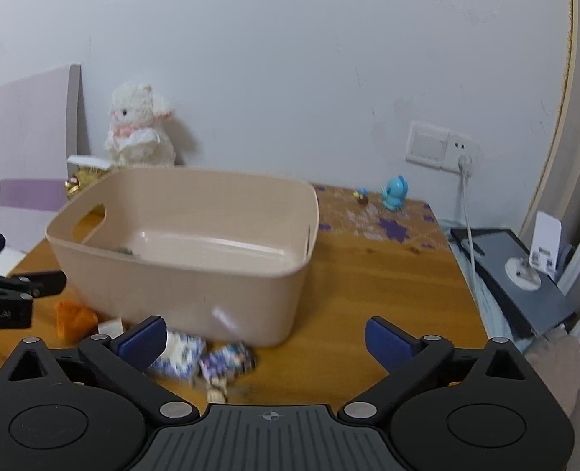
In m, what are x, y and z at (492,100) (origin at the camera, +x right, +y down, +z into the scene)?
(0.453, -0.301, 0.540)

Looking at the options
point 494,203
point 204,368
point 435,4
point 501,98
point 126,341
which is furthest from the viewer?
point 494,203

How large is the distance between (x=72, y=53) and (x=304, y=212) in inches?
28.32

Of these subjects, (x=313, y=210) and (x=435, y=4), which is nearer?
(x=313, y=210)

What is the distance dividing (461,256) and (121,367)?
0.670 metres

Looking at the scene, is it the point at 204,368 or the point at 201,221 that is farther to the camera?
the point at 201,221

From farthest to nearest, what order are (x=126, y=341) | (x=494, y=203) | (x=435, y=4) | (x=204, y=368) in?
1. (x=494, y=203)
2. (x=435, y=4)
3. (x=204, y=368)
4. (x=126, y=341)

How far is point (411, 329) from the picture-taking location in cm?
36.3

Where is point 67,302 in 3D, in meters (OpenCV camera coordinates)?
(-0.272, 0.080, 0.307)

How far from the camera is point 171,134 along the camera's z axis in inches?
26.21

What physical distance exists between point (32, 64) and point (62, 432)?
3.244 feet

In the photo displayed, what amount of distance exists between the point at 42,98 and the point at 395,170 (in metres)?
0.896

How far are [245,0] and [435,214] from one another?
25.36 inches

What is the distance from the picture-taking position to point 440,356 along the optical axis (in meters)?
0.078

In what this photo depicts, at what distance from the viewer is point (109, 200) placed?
0.398 metres

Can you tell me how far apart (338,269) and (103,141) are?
0.666 meters

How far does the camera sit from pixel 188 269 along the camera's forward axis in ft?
0.797

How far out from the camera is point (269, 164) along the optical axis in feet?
2.261

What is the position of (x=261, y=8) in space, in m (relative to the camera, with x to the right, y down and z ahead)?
(-0.047, -0.453, 0.500)

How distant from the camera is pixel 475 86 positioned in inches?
20.95

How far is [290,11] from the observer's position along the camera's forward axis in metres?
0.500

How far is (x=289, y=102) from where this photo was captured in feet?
1.993

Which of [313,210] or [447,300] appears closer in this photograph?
[313,210]
